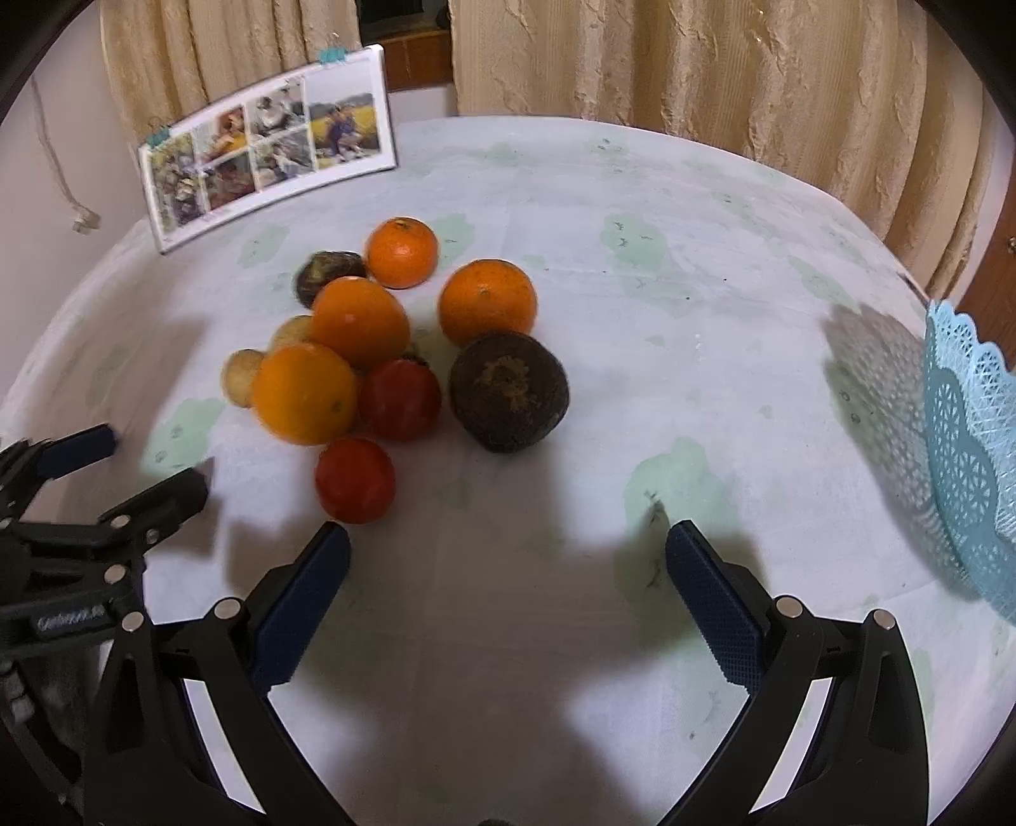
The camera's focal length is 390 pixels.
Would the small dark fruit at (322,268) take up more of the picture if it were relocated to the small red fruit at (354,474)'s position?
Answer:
yes
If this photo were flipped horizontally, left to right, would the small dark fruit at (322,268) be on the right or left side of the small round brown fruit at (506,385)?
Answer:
right
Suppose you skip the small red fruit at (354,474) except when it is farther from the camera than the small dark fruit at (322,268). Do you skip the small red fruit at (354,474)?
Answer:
yes
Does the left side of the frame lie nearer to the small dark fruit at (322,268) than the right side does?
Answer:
yes
